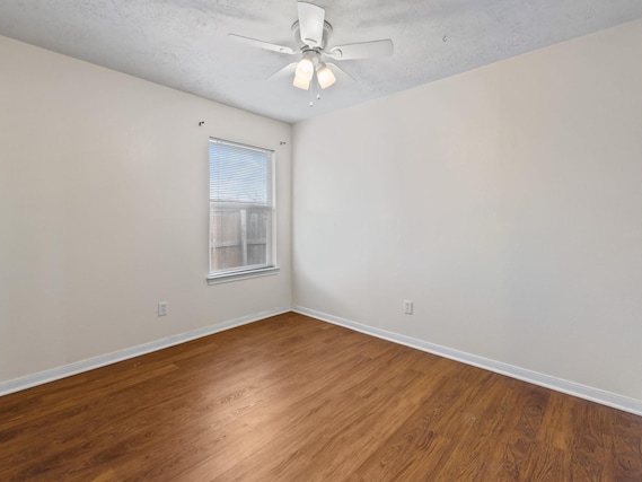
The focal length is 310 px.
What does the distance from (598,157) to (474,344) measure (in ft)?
5.36

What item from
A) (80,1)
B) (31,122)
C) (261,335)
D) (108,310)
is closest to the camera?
(80,1)

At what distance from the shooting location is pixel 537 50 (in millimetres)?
2259

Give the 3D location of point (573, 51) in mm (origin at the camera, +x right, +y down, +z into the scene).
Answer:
(1730, -1298, 2133)

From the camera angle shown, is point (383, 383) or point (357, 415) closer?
point (357, 415)

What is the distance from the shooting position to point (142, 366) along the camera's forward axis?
2.55 metres

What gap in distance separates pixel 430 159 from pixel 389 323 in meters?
1.65

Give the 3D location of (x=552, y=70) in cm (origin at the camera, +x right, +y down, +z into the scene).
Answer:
(165, -121, 222)

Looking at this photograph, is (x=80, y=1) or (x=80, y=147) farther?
(x=80, y=147)

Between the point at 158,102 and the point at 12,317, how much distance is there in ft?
6.79

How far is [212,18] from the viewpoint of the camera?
1.89 meters

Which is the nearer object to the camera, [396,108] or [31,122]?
[31,122]

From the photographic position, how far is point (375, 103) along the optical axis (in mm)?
3158

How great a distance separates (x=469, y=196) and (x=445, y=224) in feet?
1.00

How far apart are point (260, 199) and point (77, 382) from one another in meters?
2.44

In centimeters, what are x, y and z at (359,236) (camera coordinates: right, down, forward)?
(42, -5, 339)

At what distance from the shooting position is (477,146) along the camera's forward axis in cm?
257

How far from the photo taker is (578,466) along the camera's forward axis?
1.55m

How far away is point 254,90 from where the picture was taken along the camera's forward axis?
2.94 metres

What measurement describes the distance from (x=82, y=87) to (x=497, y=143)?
3310mm

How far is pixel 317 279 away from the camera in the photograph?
3.83m

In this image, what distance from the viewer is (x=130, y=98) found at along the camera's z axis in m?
2.65

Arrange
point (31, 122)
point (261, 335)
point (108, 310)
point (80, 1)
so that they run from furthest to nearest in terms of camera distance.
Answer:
1. point (261, 335)
2. point (108, 310)
3. point (31, 122)
4. point (80, 1)
